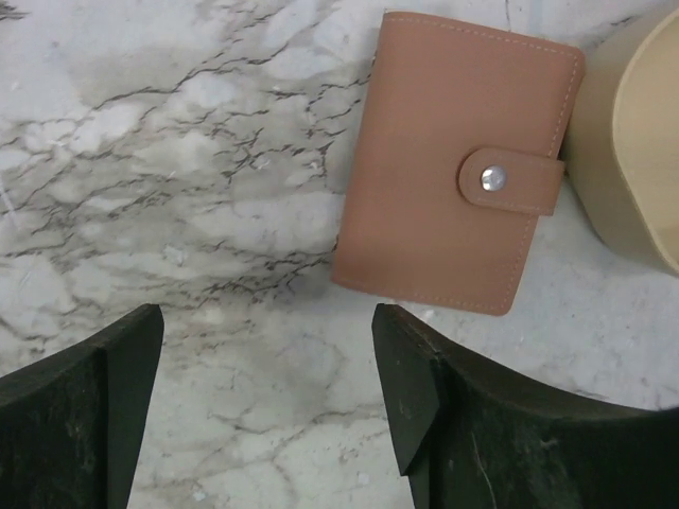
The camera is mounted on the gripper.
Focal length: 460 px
Prompt: In the direction the gripper is pointing, how far off is the card holder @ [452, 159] (centimetres)?
Response: 5.5 centimetres

Prompt: side-to-side offset of the card holder from fingertips
Report lengths in centimetres.
Response: Right 6.8 centimetres

